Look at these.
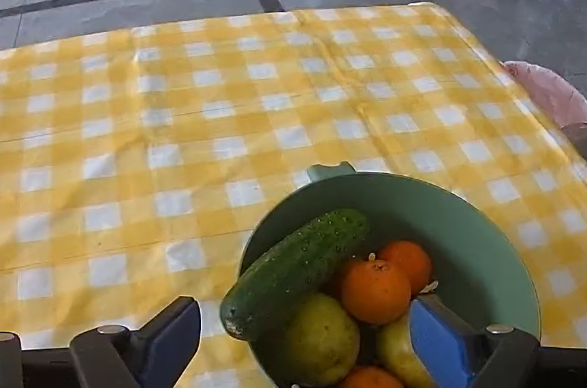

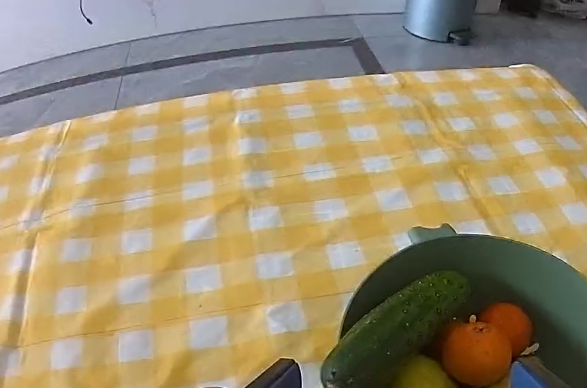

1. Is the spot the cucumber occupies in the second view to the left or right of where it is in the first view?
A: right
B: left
A
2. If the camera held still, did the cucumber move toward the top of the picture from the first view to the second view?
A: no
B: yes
A
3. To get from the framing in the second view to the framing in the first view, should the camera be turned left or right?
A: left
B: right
B
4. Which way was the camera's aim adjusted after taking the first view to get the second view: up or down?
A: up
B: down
A
